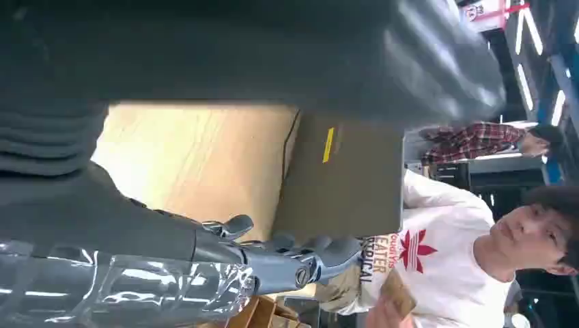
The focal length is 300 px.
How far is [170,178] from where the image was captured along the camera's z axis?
1.164 ft

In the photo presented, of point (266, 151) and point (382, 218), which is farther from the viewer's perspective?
point (266, 151)

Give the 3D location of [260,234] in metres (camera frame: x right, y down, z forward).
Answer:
(-0.049, 0.113, 0.495)

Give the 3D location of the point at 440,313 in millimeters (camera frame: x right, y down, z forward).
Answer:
(402, 395, 784)

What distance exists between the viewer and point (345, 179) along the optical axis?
1.412 feet

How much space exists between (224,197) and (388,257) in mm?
681

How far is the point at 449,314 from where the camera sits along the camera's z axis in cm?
77.3

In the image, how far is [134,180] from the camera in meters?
0.315

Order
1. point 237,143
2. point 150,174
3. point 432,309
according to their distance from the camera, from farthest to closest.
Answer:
point 432,309 → point 237,143 → point 150,174

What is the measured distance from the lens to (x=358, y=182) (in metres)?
0.405

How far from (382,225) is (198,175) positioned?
0.242 m

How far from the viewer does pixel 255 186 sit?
501 millimetres

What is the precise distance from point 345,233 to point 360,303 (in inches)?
26.69

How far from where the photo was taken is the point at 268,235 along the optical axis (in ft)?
1.708

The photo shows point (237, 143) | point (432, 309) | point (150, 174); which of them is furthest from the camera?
point (432, 309)

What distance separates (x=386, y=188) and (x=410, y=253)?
0.626 meters

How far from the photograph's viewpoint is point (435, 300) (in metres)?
0.801

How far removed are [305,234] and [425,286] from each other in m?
0.574

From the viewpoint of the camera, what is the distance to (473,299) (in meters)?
0.765

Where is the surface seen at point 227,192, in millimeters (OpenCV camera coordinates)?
(-92, 38, 440)

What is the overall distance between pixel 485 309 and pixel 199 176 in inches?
31.60

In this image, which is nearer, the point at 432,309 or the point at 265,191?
the point at 265,191

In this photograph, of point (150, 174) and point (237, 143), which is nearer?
point (150, 174)
